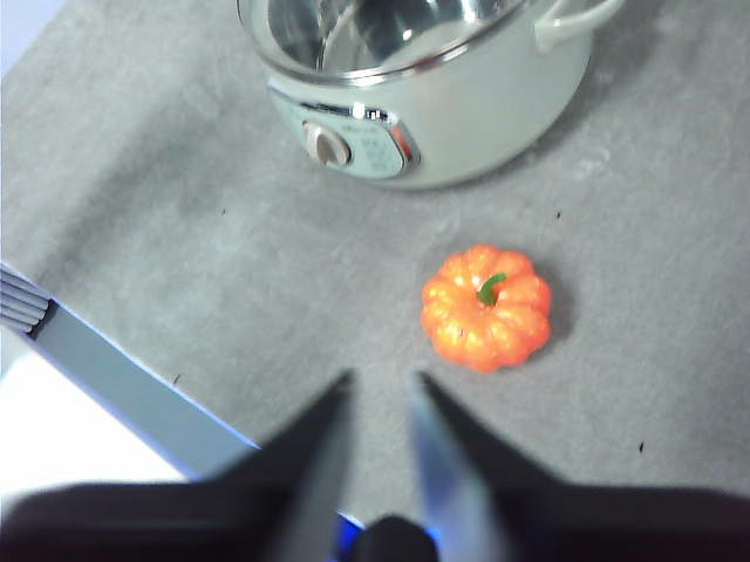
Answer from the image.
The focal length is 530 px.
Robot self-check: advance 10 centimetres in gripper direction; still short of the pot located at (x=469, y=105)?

Yes

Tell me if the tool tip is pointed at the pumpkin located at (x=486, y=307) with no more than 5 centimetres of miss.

No

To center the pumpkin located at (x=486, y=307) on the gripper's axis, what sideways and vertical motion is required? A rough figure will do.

Shift 6 centimetres right and 6 centimetres down.

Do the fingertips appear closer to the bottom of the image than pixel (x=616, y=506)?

No.

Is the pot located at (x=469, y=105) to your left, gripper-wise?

No

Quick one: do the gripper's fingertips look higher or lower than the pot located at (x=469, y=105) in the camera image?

In the camera image, the gripper's fingertips appear lower than the pot located at (x=469, y=105).

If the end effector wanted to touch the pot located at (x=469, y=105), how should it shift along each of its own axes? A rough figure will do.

You'd move 5 centimetres right, 5 centimetres up and 23 centimetres forward.

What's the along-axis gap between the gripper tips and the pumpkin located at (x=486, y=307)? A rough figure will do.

I'd say 18 centimetres.

